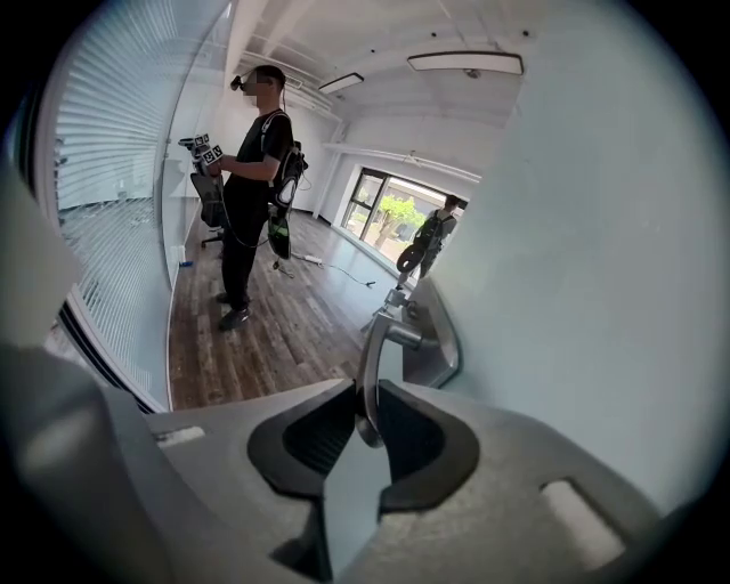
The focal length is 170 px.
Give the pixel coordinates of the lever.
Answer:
(375, 342)

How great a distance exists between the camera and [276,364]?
102.8 centimetres

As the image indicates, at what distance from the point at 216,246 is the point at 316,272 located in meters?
1.312

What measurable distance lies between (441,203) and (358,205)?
1.964 meters

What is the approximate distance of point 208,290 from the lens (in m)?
1.181

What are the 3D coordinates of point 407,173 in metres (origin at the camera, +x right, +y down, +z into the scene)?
(0.740, -2.218, 2.806)

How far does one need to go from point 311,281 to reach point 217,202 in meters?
1.390

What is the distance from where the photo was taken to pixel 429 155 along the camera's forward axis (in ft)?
7.651

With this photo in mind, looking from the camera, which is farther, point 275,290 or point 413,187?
point 413,187

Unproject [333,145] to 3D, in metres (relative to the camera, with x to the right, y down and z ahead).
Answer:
(-0.783, -3.359, 3.191)

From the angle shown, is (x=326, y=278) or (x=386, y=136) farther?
(x=386, y=136)

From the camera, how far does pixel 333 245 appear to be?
3153mm

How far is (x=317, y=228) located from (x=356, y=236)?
2.940ft

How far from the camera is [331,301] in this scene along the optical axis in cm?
182.2

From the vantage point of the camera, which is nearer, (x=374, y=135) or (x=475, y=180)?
(x=475, y=180)

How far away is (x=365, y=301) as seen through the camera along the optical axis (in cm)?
208.8

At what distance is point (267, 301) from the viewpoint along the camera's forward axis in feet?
4.655

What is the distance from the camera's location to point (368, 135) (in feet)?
9.771
